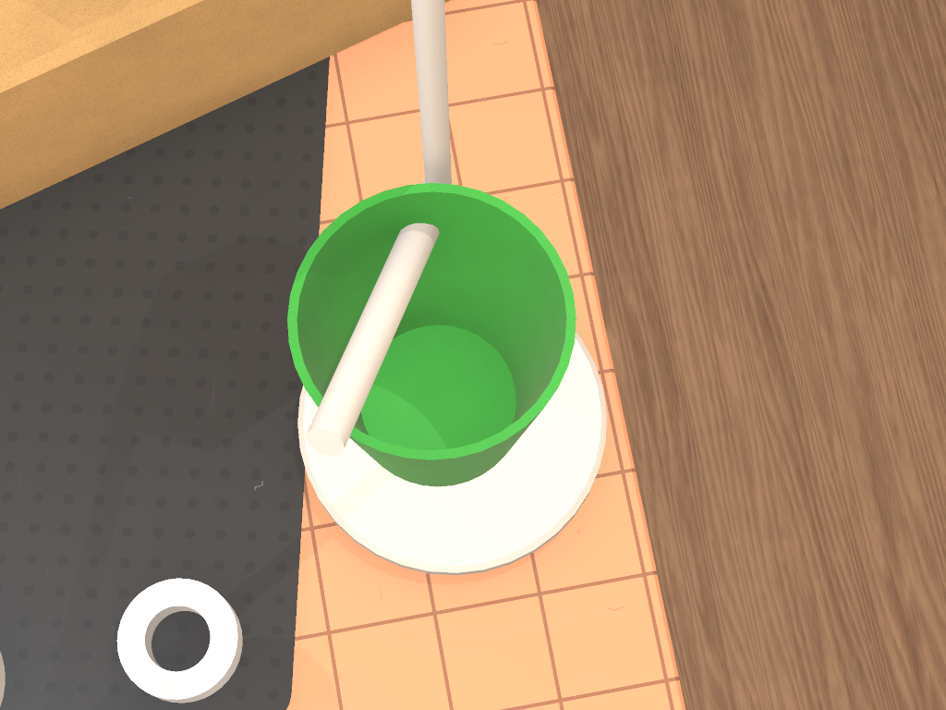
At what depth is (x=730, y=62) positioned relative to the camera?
2.00 meters

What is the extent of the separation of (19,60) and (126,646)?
32.7 centimetres

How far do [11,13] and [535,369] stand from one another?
0.51 m

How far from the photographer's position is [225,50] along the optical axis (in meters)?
0.94

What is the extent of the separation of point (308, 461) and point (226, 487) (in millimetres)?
46

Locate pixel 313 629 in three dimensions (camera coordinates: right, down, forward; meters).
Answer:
(-0.080, 0.137, 0.929)

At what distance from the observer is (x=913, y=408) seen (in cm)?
189.3

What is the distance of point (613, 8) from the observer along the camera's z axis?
79.23 inches

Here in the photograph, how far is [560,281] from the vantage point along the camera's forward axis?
0.58 m

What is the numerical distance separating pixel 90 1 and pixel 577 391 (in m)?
0.34

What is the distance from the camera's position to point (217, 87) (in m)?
0.98

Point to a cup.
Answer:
[449,334]

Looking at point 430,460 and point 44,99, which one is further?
point 44,99

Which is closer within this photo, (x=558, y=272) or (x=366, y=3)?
(x=558, y=272)

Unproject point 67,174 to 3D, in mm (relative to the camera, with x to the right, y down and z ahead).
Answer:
(-215, -96, 987)

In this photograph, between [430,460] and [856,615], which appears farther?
[856,615]

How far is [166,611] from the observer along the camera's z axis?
3.013 ft

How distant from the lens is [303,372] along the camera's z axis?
570 mm
